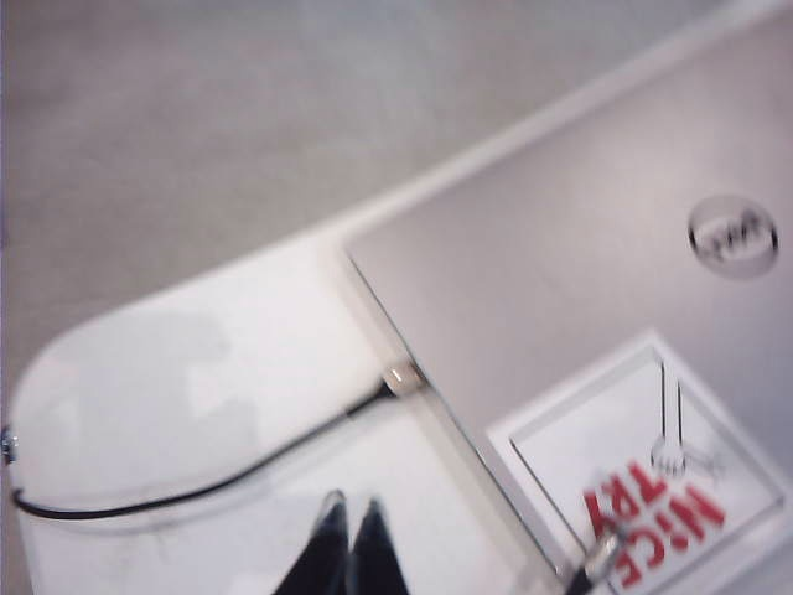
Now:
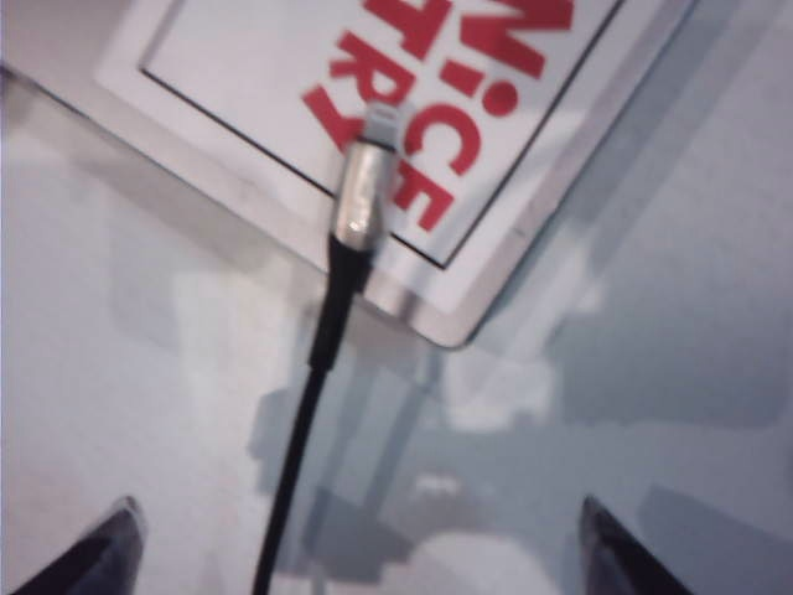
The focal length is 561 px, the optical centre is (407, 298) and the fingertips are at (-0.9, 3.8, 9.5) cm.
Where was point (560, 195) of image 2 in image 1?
out of view
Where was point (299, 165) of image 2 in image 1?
[571, 525]
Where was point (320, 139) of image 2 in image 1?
[585, 517]
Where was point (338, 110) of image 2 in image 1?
[599, 508]
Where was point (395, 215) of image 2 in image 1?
[611, 572]
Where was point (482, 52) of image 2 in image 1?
[677, 516]
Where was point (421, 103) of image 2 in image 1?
[640, 524]
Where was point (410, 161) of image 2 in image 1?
[627, 549]
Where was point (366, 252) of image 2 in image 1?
[594, 585]
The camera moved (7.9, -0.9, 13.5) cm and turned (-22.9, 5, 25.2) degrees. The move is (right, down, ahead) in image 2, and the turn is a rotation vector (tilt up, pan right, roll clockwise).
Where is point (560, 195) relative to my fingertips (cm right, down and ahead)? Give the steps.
In image 1: out of view, so can't triangulate
Estimated depth ~ 10.5 cm
Right of the camera = (x - centre x) * depth / focal length = (560 - 407) * 10.5 / 561 = 2.9 cm
Down from the camera = (y - centre y) * depth / focal length = (195 - 298) * 10.5 / 561 = -1.9 cm
Offset = (right, down, depth) - fingertips = (2.9, -1.9, 10.5) - (-0.9, 3.8, 9.5) = (3.8, -5.7, 1.0) cm
Between the fingers? no
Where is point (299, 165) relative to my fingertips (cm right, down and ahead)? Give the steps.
In image 1: (571, 525)
Lens distortion: small
Corrected for the turn = (571, 525) rotated by (22.9, -5, -25.2) degrees = (541, 221)
Disparity in x = 541 - 299 = 242 px
Pixels from centre = 541 - 407 = 134 px
Depth = (focal length * move right - pixels from centre * move ahead) / disparity = (561 * 7.9 - 134 * 13.5) / 242 = (4431.9 - 1809) / 242 = 2622.9 / 242 = 10.8 cm
Right of the camera = (x - centre x) * depth / focal length = (299 - 407) * 10.8 / 561 = -2.1 cm
Down from the camera = (y - centre y) * depth / focal length = (165 - 298) * 10.8 / 561 = -2.6 cm
Offset = (right, down, depth) - fingertips = (-2.1, -2.6, 10.8) - (-0.9, 3.8, 9.5) = (-1.2, -6.4, 1.3) cm
Between the fingers? no
